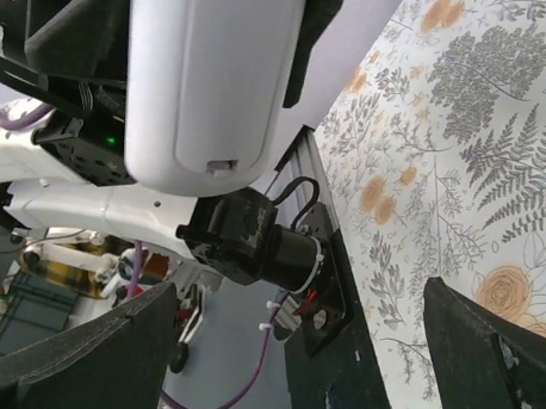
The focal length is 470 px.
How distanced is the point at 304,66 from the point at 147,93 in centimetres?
5.5

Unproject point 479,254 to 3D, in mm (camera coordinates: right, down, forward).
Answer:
(140, 34, 305)

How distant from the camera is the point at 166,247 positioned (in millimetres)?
465

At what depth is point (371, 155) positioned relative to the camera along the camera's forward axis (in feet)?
1.682

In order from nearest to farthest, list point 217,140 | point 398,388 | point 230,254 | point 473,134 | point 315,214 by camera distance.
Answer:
point 217,140 < point 398,388 < point 473,134 < point 230,254 < point 315,214

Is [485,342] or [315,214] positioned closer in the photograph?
[485,342]

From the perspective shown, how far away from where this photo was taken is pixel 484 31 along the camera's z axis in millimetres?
415

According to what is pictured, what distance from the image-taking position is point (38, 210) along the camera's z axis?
1.547ft

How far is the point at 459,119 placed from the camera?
1.289 feet

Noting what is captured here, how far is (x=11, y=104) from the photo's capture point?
38.3 cm

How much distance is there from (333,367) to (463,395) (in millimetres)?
320

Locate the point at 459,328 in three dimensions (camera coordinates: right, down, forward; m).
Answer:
(0.046, 0.031, 0.111)

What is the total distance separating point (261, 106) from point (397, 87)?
43.0 cm

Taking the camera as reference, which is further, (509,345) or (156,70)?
(156,70)

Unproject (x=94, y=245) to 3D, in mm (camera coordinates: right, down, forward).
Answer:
(-523, 120, 1407)

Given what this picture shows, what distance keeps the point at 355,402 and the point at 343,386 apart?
25 mm

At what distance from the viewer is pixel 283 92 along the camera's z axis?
14.1 centimetres

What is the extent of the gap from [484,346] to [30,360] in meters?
0.089

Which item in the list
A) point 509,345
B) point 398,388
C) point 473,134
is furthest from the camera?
point 473,134

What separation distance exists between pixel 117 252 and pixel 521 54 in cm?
127.6

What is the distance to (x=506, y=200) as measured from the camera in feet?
1.001

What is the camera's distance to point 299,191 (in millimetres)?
666

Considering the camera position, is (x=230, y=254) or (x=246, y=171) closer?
(x=246, y=171)
